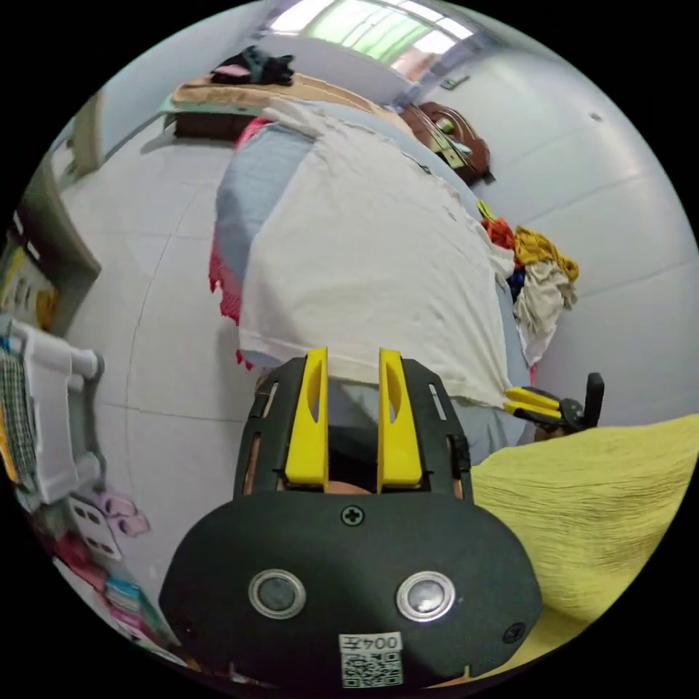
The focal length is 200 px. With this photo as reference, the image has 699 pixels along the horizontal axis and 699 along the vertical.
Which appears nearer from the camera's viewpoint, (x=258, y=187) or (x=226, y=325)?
(x=258, y=187)

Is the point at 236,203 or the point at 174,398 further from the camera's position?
the point at 174,398

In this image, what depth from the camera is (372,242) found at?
37.8cm

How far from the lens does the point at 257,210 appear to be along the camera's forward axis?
25.0 centimetres

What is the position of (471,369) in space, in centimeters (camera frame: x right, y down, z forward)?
(30.8, 3.4, 48.4)

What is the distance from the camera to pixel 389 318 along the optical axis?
13.90 inches

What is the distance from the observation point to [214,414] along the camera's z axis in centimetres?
95.4

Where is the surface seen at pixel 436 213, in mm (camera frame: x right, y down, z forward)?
(291, -499, 583)

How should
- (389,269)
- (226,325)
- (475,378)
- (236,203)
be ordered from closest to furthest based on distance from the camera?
(236,203) → (389,269) → (475,378) → (226,325)

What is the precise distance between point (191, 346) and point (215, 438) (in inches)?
20.95

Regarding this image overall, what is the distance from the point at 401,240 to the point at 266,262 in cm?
33.1

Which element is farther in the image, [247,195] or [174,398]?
[174,398]

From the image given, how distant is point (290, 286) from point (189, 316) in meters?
1.114

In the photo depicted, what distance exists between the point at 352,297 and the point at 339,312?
1.55 inches

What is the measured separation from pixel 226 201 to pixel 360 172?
362 millimetres

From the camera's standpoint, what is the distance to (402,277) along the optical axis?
40.2 centimetres

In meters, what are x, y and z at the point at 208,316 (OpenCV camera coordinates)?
(-0.850, -0.236, 1.020)

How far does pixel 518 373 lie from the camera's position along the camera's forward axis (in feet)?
2.586

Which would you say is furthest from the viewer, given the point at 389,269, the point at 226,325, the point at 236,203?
the point at 226,325

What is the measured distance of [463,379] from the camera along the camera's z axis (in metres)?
0.441

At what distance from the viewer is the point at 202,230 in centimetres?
102.1

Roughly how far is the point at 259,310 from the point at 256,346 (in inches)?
2.10

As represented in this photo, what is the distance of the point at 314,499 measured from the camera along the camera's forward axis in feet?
0.164
